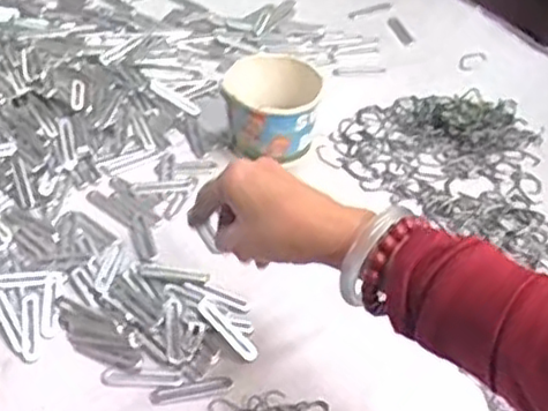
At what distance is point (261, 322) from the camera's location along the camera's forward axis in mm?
603

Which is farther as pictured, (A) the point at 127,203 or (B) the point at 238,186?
(A) the point at 127,203

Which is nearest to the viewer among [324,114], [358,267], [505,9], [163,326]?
[358,267]

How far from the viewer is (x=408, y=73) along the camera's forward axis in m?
0.86

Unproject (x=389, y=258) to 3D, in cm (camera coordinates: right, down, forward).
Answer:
(6.1, 2.8, 41.1)

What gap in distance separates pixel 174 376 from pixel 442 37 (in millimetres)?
545

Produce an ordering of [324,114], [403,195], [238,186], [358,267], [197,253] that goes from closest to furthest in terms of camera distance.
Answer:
[358,267]
[238,186]
[197,253]
[403,195]
[324,114]

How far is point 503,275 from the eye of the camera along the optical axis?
1.271ft

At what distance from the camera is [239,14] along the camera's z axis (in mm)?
942

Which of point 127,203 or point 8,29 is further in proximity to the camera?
point 8,29

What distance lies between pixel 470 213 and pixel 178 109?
309 millimetres

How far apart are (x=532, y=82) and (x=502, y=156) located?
14.6cm

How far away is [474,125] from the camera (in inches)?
31.23

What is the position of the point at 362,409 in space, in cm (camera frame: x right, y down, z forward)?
(6.4, 14.6, 55.3)

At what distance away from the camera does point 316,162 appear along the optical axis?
755mm

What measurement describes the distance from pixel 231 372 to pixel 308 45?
0.46 meters

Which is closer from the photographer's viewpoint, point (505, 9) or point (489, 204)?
point (489, 204)

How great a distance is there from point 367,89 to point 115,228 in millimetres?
326

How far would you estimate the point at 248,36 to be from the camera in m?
0.90

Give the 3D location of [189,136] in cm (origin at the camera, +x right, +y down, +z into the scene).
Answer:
(-8.4, -6.9, 76.6)

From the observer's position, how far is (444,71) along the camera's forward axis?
2.892 ft

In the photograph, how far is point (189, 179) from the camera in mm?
715

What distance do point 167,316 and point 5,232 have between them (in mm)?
175
